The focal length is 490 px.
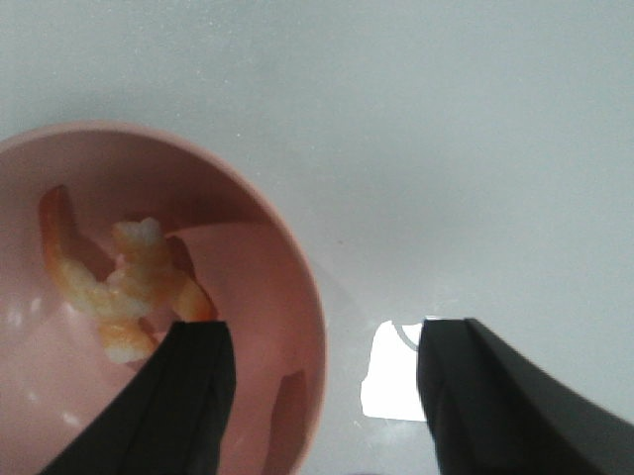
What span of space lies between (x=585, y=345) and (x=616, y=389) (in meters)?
0.022

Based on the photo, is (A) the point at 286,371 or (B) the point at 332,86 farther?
(B) the point at 332,86

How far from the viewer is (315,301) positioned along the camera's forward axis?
14.7cm

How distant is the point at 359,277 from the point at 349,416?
0.058 m

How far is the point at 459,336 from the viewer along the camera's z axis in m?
0.104

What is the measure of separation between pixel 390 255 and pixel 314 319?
6.4cm

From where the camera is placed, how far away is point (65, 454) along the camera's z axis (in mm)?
72

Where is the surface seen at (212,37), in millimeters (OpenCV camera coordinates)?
(-42, -78, 201)

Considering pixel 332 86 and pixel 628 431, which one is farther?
pixel 332 86

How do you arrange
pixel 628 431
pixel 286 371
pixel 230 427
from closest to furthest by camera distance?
pixel 628 431 → pixel 286 371 → pixel 230 427

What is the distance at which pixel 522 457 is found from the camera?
73mm

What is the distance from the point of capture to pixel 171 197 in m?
0.177

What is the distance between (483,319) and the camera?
200 millimetres

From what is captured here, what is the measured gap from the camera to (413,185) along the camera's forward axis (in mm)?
200

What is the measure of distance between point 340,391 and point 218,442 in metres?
0.115

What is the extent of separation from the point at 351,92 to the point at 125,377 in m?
0.147

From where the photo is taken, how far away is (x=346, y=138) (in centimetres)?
20.0

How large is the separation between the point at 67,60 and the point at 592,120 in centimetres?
21.5

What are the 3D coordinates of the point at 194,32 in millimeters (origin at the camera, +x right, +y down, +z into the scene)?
(-49, -80, 202)

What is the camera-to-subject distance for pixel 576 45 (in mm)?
195

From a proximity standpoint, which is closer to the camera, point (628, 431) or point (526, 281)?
point (628, 431)

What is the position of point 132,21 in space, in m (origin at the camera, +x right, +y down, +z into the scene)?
(-0.075, -0.085, 0.203)

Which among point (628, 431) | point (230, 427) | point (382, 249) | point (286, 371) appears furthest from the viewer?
point (382, 249)
